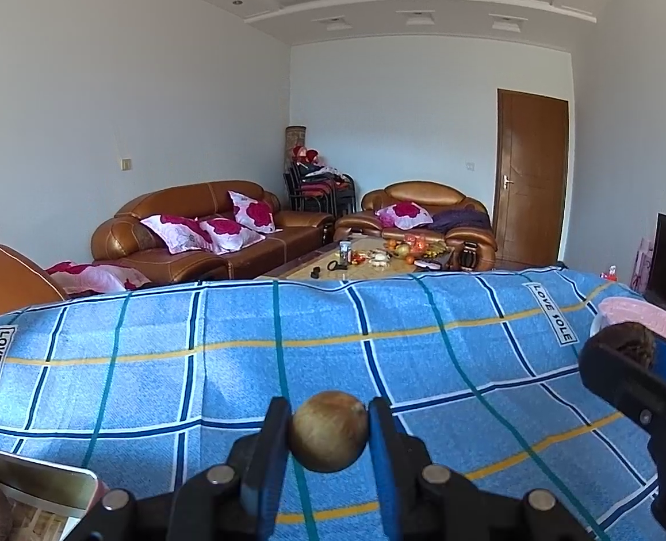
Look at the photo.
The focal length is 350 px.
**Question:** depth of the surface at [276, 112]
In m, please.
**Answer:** The camera is 4.043 meters from the surface at [276, 112].

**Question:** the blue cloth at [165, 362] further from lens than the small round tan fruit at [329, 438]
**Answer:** yes

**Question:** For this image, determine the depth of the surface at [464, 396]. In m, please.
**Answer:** Roughly 0.263 meters from the viewpoint.

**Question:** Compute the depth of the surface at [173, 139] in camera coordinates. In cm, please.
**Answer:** 269.4 centimeters or so.

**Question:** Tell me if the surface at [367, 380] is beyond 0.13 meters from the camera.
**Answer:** yes

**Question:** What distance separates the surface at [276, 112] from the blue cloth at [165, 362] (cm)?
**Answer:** ~432.9 centimeters

